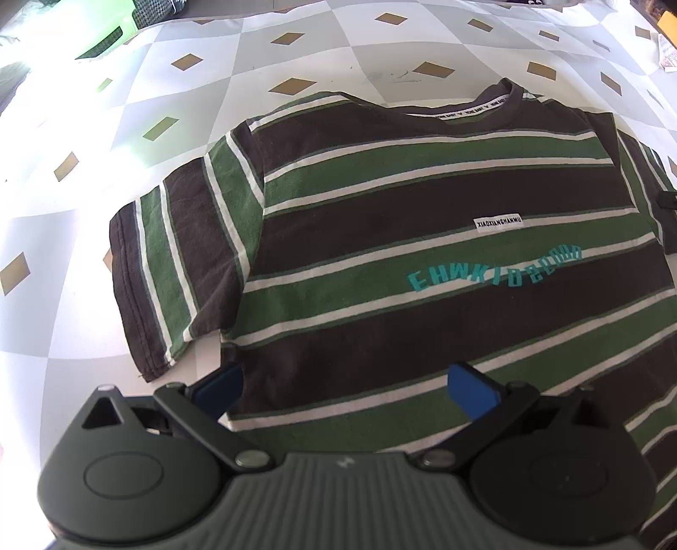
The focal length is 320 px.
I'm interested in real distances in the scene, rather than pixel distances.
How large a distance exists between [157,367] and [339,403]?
125 millimetres

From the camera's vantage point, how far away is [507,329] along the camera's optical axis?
0.172 m

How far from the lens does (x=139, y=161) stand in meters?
0.277

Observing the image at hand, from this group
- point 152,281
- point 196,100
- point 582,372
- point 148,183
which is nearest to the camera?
point 582,372

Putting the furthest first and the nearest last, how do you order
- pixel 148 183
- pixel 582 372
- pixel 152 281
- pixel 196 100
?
pixel 196 100, pixel 148 183, pixel 152 281, pixel 582 372

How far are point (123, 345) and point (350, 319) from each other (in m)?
0.176

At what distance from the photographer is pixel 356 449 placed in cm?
15.7

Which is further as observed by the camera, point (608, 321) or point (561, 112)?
point (561, 112)

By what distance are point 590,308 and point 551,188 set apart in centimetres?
9.9

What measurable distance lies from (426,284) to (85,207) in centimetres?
36.5

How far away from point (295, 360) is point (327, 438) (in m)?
0.047

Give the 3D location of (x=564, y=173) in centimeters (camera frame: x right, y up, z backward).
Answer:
(18.6, 10.1, -20.6)

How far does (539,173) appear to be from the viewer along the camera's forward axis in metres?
0.206

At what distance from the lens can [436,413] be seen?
6.35 inches

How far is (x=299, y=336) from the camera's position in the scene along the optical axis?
0.176 m

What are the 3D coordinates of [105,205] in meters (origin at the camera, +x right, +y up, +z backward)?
(-0.255, 0.093, -0.255)

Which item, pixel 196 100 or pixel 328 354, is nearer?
pixel 328 354

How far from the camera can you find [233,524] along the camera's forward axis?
0.133 feet

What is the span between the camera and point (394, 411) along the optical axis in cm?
16.3

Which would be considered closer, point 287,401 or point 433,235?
point 287,401

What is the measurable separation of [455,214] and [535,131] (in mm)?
135

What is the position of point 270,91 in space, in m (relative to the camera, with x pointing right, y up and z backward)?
(-0.087, 0.233, -0.303)

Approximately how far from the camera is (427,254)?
0.632 feet
